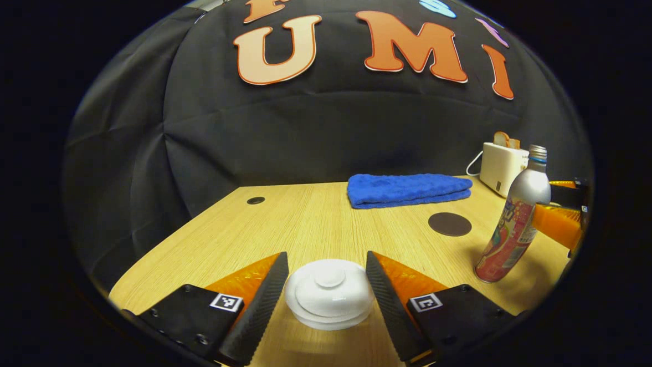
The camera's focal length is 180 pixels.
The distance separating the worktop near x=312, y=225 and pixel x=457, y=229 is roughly 11 inches.
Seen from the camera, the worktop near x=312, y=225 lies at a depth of 14 inches.
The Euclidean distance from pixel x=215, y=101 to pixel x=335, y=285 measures 26 inches.
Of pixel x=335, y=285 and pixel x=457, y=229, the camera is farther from pixel x=457, y=229.
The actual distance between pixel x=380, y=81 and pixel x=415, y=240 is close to 18 inches.
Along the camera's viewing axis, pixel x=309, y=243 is 11 inches out.
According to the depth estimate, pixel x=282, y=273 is 5 inches from the camera.
